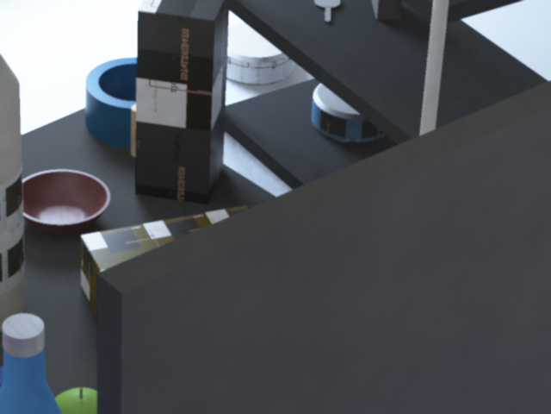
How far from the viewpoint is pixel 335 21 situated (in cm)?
205.9

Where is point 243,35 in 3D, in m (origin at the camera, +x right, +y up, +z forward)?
(-0.035, 0.185, 2.278)

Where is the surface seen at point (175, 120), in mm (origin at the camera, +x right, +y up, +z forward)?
(-96, 83, 2020)

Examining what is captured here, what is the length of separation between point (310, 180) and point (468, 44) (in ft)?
0.677

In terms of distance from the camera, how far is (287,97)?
2.209 metres

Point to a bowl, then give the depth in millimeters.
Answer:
(63,200), 2053 millimeters

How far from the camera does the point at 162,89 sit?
200.3 cm

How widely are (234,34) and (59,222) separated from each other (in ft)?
1.195

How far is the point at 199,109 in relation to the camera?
2008mm

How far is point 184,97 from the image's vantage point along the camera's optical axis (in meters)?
2.003

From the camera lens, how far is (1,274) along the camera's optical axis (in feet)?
6.080

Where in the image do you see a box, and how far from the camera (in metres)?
[181,97], 2.005 metres

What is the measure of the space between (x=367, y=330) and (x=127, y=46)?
124.8 cm

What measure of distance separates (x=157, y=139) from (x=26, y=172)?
153 millimetres

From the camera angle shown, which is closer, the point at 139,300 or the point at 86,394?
the point at 139,300

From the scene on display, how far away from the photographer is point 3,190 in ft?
5.931

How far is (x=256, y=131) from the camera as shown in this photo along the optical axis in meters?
2.151

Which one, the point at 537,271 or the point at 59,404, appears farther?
the point at 59,404

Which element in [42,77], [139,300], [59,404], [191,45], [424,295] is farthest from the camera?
[42,77]
